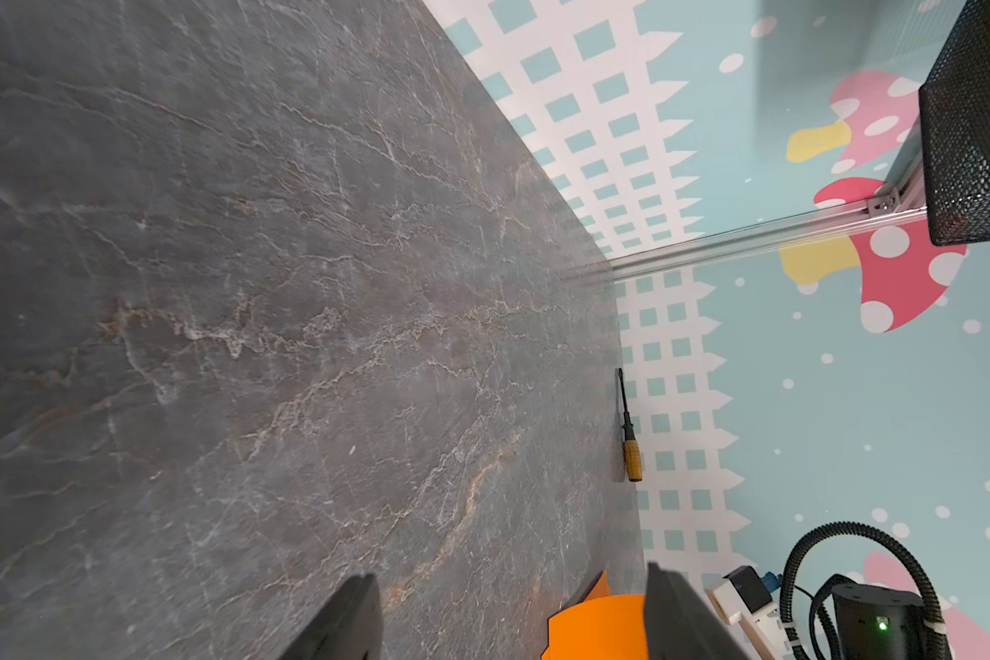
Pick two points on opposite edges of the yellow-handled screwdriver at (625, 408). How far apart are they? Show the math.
Actual size: about 16.3 cm
Edges: (619, 368), (636, 481)
Apparent size = sqrt((636 - 619)^2 + (481 - 368)^2) = 114 px
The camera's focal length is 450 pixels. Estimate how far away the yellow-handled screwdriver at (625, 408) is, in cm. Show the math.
Depth = focal length * actual size / apparent size = 450 * 16.3 / 114 = 64.3 cm
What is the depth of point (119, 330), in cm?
12.3
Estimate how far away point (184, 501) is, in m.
0.131
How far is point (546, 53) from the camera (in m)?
0.398
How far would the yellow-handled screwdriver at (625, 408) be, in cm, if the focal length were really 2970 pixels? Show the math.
Depth = focal length * actual size / apparent size = 2970 * 16.3 / 114 = 424.7 cm
